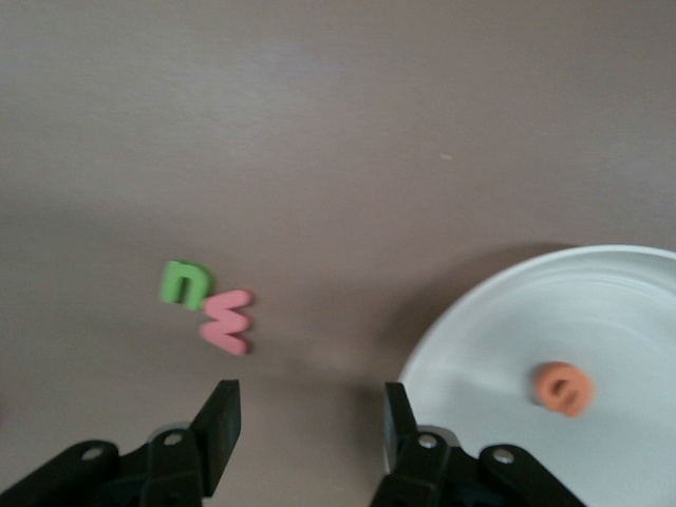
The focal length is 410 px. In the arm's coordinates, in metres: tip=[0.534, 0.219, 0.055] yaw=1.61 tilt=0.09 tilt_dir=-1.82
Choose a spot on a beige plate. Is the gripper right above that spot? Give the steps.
Beige plate: pixel (634, 307)
Spot straight below the gripper: (329, 353)
Offset right in the image: about 0.153 m
Offset up in the image: about 0.028 m
Image right, in the arm's axes = (cos(yaw), sin(yaw)) = (cos(1.61), sin(1.61)) = (-0.039, 0.999)
Image up, in the arm's axes = (-sin(yaw), cos(yaw)) = (-0.999, -0.039)
Move = offset right * image right + offset up * image up = 0.153 * (-0.039, 0.999) + 0.028 * (-0.999, -0.039) = (-0.034, 0.152) m
Goal = tip + move = (0.534, 0.219) + (-0.034, 0.152) = (0.500, 0.371) m
Distance to move = sqrt((-0.034)^2 + 0.152^2) = 0.156 m
Lined up (within 0.02 m)? 0.156 >= 0.02, so no
